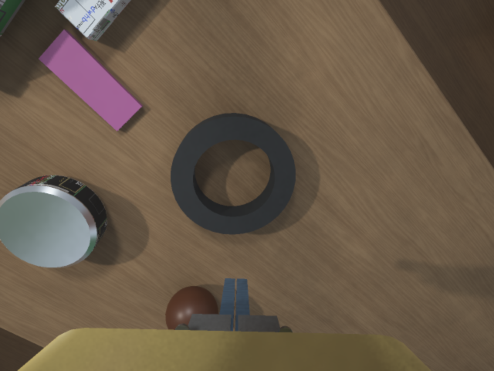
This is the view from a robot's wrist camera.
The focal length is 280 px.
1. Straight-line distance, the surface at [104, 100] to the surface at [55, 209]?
0.103 metres.
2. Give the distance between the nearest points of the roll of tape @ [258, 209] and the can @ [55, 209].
0.074 metres.
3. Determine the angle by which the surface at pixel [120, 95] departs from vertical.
90 deg.
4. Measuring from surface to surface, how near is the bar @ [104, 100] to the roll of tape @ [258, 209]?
0.045 metres.
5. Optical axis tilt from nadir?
22 deg.
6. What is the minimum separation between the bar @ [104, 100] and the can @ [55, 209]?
0.063 metres.
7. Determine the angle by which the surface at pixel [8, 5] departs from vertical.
13 deg.
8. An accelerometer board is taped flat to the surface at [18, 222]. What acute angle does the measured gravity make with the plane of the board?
90 deg.
